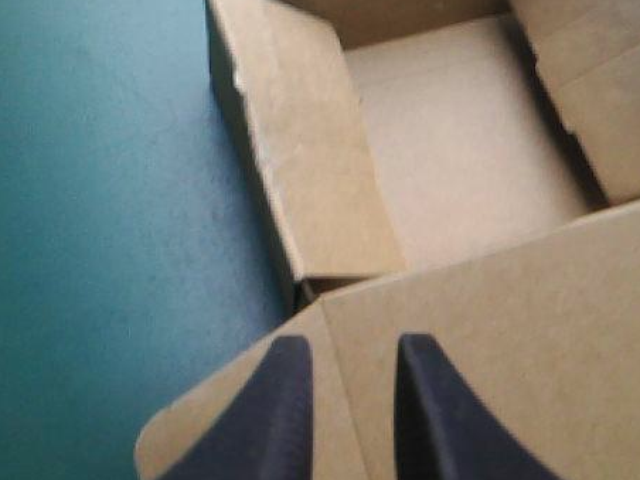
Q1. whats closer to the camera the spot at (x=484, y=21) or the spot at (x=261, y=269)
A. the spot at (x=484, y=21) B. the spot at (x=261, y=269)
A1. B.

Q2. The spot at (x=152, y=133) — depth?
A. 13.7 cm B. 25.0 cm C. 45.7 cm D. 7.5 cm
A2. C.

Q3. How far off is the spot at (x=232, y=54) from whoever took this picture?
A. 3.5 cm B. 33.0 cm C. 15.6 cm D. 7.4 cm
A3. B.

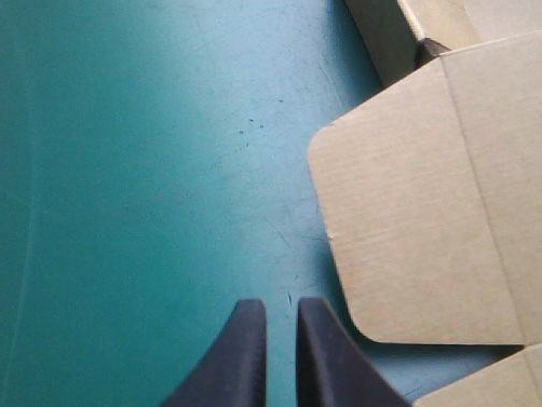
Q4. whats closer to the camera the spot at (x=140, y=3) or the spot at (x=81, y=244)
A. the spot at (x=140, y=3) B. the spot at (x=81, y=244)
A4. B.

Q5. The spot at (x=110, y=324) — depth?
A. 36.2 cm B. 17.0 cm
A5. A.

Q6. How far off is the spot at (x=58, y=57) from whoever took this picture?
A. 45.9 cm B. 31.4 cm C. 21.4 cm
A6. A.

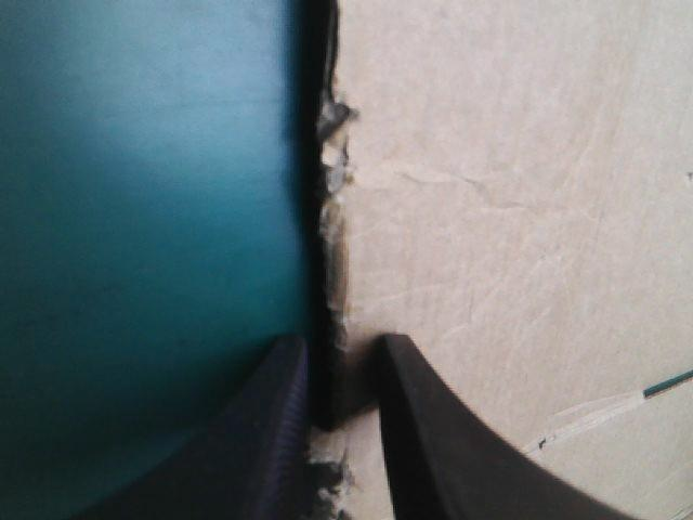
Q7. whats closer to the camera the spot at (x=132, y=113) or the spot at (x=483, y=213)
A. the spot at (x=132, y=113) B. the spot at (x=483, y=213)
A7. A.

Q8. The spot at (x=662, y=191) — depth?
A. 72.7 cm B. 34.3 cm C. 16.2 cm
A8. C.

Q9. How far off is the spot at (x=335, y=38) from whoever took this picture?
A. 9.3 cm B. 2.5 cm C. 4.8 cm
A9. A.

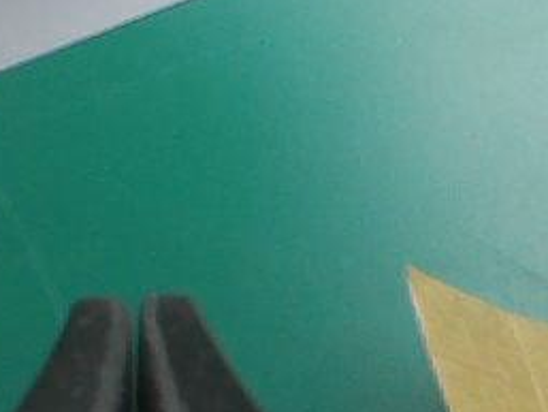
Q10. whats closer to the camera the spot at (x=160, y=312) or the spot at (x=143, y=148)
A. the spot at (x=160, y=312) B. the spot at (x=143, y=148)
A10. A.

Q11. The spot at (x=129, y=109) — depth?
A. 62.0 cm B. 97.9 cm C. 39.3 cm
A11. A.

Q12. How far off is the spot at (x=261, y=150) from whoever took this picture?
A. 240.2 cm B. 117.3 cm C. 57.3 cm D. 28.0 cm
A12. C.

